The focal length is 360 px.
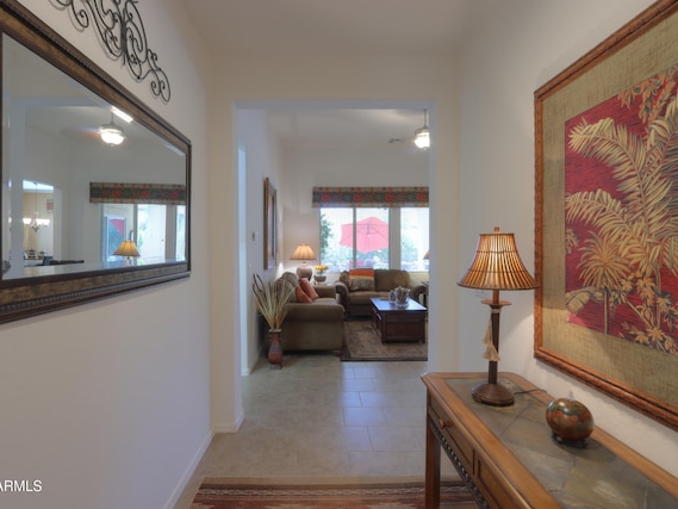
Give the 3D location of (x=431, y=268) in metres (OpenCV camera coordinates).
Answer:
(0.72, 0.11, 2.76)

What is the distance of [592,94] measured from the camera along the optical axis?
1233mm

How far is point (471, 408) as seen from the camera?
134cm

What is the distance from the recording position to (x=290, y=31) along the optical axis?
2337 mm

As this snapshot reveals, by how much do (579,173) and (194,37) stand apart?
230 centimetres

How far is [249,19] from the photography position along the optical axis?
222 cm

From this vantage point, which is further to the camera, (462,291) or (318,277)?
(318,277)

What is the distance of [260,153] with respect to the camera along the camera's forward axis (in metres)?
4.69

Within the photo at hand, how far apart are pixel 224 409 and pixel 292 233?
4.64 metres

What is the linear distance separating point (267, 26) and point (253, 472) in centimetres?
280

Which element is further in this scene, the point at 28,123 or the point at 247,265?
the point at 247,265

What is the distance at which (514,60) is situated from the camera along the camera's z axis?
5.90ft

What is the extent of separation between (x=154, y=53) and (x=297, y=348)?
337cm

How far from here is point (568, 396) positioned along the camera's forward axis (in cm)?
136

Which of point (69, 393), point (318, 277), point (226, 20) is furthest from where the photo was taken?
point (318, 277)

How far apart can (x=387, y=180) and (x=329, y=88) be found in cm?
466

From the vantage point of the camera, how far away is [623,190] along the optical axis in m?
1.10

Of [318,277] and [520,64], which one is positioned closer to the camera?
[520,64]

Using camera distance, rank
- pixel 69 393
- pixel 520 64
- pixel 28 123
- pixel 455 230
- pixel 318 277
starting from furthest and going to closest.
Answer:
pixel 318 277 → pixel 455 230 → pixel 520 64 → pixel 69 393 → pixel 28 123

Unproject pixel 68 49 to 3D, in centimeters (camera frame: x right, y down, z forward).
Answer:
(-83, -63, 109)

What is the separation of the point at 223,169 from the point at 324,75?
101 cm

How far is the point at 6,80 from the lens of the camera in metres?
0.88

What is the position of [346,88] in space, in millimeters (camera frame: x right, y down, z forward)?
(53, -1219, 2627)
